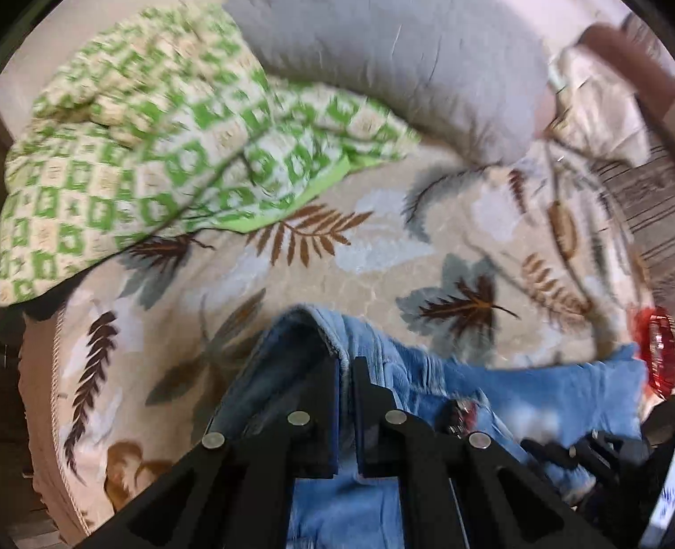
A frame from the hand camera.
pixel column 477, row 343 → the grey pillow @ column 387, row 65 length: 14.3in
depth to the bed @ column 325, row 274: 11.3in
depth of the grey pillow @ column 387, row 65: 10.9in
more distant: pixel column 198, row 207 or pixel column 304, row 500: Pixel column 198, row 207
